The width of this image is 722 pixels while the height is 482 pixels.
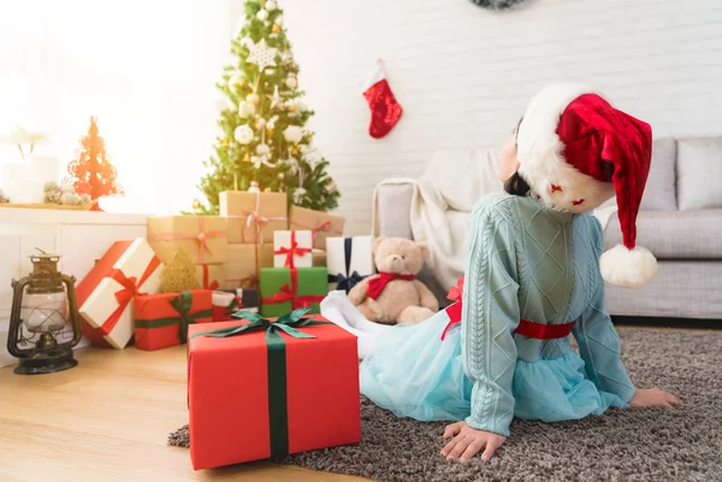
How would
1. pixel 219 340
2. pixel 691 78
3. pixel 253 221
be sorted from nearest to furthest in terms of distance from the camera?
pixel 219 340 → pixel 253 221 → pixel 691 78

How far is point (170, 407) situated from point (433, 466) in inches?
27.7

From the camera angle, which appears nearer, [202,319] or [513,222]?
[513,222]

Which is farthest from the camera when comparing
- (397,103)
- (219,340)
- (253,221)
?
(397,103)

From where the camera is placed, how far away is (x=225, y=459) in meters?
0.88

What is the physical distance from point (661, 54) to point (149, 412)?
10.8 ft

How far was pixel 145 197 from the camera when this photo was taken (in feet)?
9.64

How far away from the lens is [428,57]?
348 centimetres

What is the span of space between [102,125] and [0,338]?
1354 mm

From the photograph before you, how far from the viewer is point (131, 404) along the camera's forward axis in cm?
128

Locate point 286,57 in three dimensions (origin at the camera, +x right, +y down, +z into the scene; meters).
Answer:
(-0.44, -1.08, 3.02)

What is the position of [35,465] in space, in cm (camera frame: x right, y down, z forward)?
(-60, 41, 94)

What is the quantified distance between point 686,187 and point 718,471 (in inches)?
88.2

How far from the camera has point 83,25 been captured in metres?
2.53

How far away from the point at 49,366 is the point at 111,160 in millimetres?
1318

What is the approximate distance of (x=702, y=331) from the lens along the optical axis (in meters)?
2.06

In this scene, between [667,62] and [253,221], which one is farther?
[667,62]

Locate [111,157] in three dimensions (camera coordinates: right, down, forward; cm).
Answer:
(-122, -41, 251)

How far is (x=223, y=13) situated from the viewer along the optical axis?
12.3ft

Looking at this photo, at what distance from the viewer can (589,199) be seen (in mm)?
873

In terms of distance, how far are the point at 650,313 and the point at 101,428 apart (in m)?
2.10

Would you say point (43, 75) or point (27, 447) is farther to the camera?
point (43, 75)

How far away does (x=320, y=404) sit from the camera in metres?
0.94
